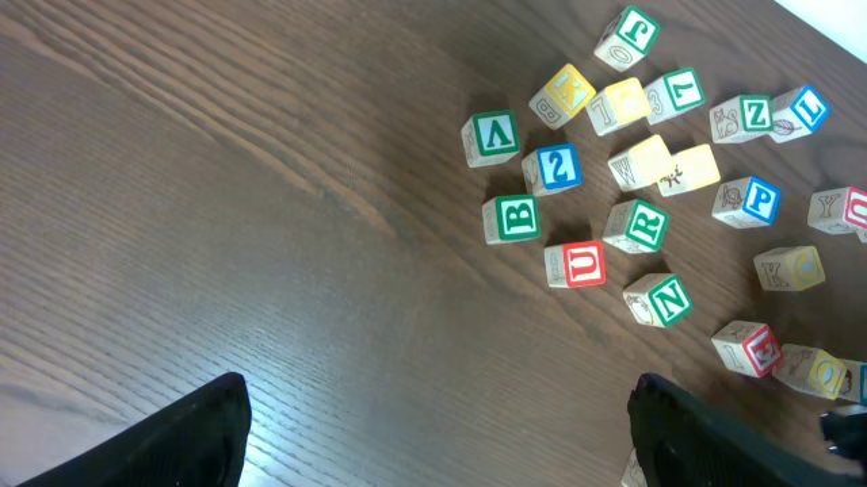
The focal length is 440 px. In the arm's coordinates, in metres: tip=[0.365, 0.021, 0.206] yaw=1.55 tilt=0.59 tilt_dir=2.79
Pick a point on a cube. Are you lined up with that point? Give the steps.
Cube: pixel (802, 108)
Going straight down, the gripper lands at: (369, 323)
Offset right in the image: about 0.338 m
Offset up in the image: about 0.172 m
Image right, in the arm's axes = (cos(yaw), sin(yaw)) = (cos(1.55), sin(1.55)) = (0.021, 1.000)
Image up, in the arm's axes = (-sin(yaw), cos(yaw)) = (-1.000, 0.021)
Move = offset right * image right + offset up * image up = 0.338 * (0.021, 1.000) + 0.172 * (-1.000, 0.021) = (-0.165, 0.342) m
New position = tip + move = (0.365, 0.021) + (-0.165, 0.342) = (0.200, 0.363) m
Length of the move = sqrt((-0.165)^2 + 0.342^2) = 0.380 m
Lined up (within 0.02 m)? 0.380 >= 0.02, so no
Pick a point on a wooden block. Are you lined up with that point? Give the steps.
Wooden block: pixel (510, 211)
Going straight down, the gripper lands at: (369, 323)
Offset right in the image: about 0.089 m
Offset up in the image: about 0.077 m
Image right, in the arm's axes = (cos(yaw), sin(yaw)) = (cos(1.55), sin(1.55)) = (0.021, 1.000)
Image up, in the arm's axes = (-sin(yaw), cos(yaw)) = (-1.000, 0.021)
Move = offset right * image right + offset up * image up = 0.089 * (0.021, 1.000) + 0.077 * (-1.000, 0.021) = (-0.075, 0.091) m
New position = tip + move = (0.365, 0.021) + (-0.075, 0.091) = (0.290, 0.112) m
Length of the move = sqrt((-0.075)^2 + 0.091^2) = 0.118 m
Lined up (within 0.02 m)? 0.118 >= 0.02, so no
